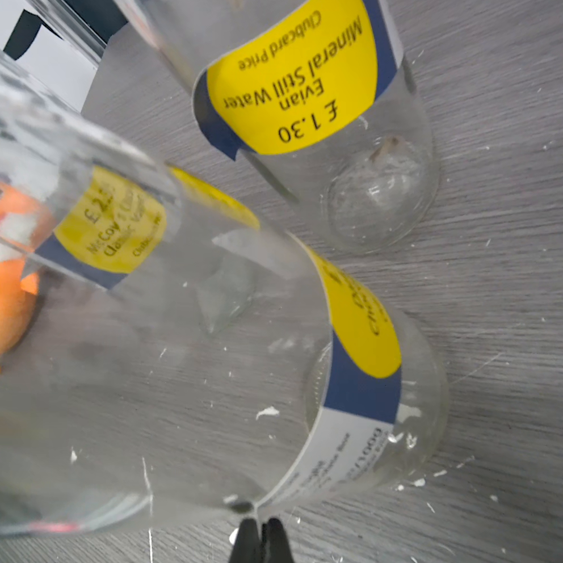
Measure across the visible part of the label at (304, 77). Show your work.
Physical span: about 3.6 cm
Opposite edges: (269, 29), (342, 127)
Apparent span = sqrt((342 - 269)^2 + (127 - 29)^2) = 122 px
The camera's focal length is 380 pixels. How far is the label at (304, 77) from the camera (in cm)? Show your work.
Distance = focal length * physical span / apparent span = 380 * 3.6 / 122 = 11.2 cm
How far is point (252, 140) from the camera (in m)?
0.130
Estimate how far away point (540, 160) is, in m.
0.166
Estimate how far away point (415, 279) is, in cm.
18.4
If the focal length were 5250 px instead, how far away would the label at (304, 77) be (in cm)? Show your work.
Distance = focal length * physical span / apparent span = 5250 * 3.6 / 122 = 154.9 cm
